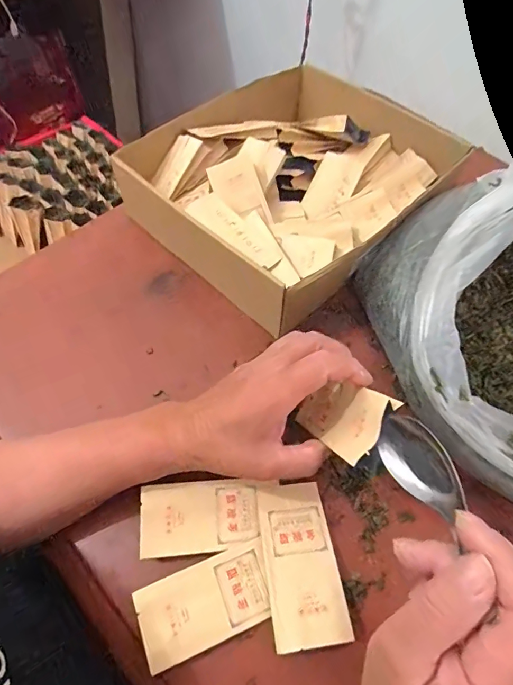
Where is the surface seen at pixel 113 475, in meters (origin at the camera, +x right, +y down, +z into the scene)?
(-0.105, 0.098, 0.309)

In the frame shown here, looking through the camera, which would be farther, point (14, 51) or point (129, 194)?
point (14, 51)

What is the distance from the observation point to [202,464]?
300mm

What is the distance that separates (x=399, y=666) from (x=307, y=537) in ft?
0.447

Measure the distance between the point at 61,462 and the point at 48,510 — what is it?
0.033 meters

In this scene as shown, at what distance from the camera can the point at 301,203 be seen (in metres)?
0.506

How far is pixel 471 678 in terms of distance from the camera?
171 mm

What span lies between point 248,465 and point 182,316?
208mm

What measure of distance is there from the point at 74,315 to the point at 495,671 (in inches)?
17.40

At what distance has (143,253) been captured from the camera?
1.576 ft

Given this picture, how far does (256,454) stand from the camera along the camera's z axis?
291mm

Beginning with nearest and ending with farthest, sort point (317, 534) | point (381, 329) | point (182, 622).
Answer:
point (182, 622) → point (317, 534) → point (381, 329)

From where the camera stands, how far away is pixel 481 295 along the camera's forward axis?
1.187 ft

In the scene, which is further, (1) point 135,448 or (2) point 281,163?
(2) point 281,163

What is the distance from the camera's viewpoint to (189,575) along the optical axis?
12.00 inches

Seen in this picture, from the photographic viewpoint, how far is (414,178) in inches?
20.09

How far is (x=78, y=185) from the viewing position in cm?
65.4

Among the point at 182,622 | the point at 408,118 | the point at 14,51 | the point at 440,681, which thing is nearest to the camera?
the point at 440,681

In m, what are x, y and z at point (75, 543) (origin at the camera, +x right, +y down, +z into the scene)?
(-0.144, 0.159, 0.332)

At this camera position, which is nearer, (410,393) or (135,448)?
(135,448)

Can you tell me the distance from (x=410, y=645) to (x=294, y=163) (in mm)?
495

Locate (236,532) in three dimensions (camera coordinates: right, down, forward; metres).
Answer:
(-0.016, 0.148, 0.326)

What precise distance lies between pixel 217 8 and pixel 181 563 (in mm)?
1107
